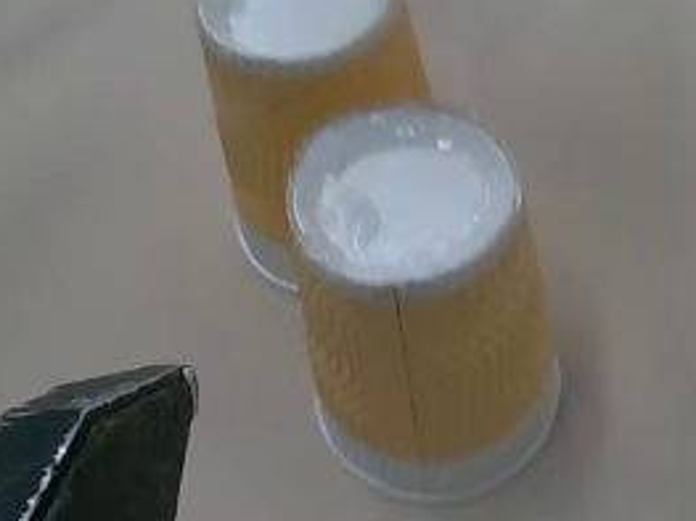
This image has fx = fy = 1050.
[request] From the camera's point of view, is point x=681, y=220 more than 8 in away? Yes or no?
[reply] Yes.
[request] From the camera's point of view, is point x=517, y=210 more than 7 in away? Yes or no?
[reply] Yes.
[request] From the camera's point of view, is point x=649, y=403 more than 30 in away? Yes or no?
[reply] No.
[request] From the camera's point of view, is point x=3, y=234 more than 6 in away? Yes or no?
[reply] Yes.
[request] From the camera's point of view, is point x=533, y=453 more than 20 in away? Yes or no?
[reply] No.
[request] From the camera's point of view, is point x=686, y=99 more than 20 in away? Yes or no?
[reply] No.
